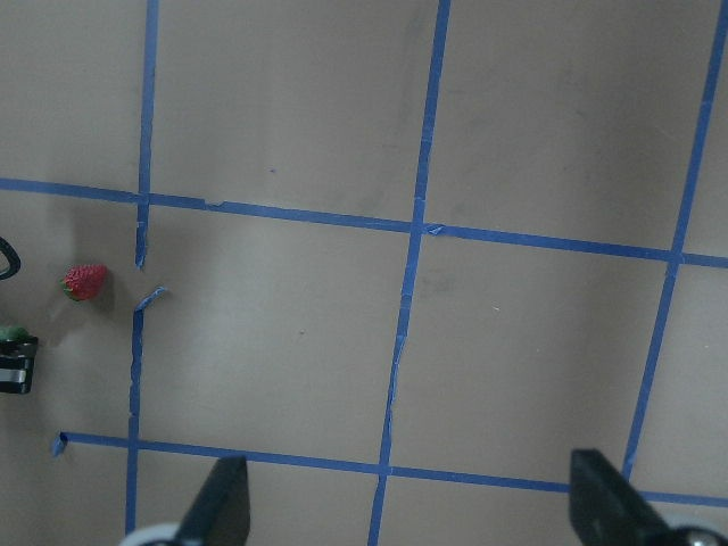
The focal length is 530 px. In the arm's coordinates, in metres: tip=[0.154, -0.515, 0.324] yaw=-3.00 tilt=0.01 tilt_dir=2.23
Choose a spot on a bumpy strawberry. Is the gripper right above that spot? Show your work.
Bumpy strawberry: pixel (82, 283)
Going straight down, the gripper lands at: (380, 296)
Error right in the picture ≈ -0.257 m
Error up in the picture ≈ 0.023 m
Picture right, in the arm's axes = (cos(yaw), sin(yaw)) = (cos(-3.00), sin(-3.00)) = (-0.990, -0.141)
Picture up, in the arm's axes = (-sin(yaw), cos(yaw)) = (0.141, -0.990)
Move = error right × picture right + error up × picture up = -0.257 × (-0.990, -0.141) + 0.023 × (0.141, -0.990) = (0.258, 0.013) m
New position = tip + move = (0.154, -0.515) + (0.258, 0.013) = (0.412, -0.502) m
Length of the move = √(0.258² + 0.013²) = 0.258 m
Lined up (within 0.02 m)? 0.258 ≥ 0.02, so no
